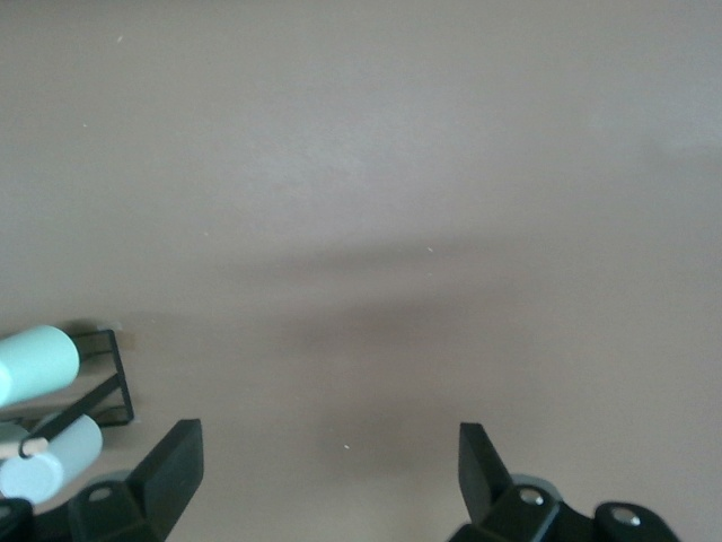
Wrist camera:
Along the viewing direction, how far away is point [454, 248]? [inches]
22.3
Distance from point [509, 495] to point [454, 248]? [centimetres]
47.5
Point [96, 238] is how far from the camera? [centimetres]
54.9
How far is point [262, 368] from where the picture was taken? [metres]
0.587
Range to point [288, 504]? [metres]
0.624
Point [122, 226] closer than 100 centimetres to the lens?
yes
